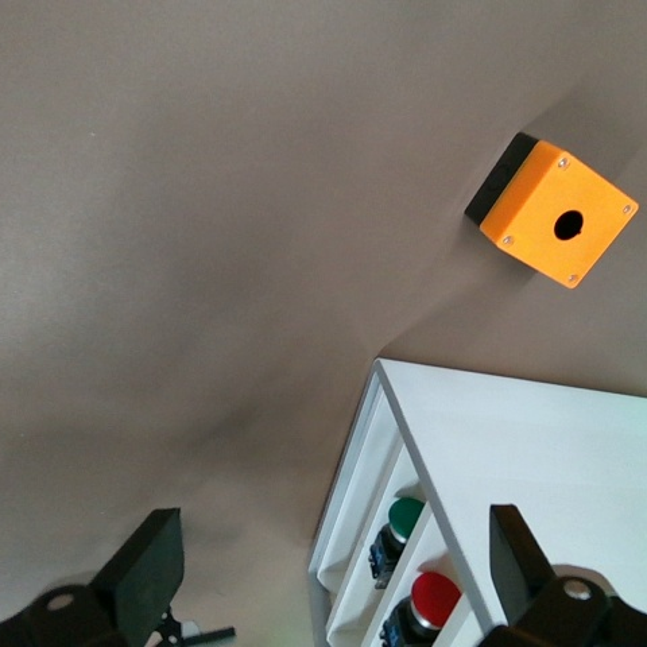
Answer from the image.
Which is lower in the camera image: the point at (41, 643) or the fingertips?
The point at (41, 643).
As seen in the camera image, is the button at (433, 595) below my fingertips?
Yes.
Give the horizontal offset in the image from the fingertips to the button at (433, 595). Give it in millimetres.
Right by 57 millimetres.
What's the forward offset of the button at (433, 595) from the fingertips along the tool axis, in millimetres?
Approximately 182 millimetres.
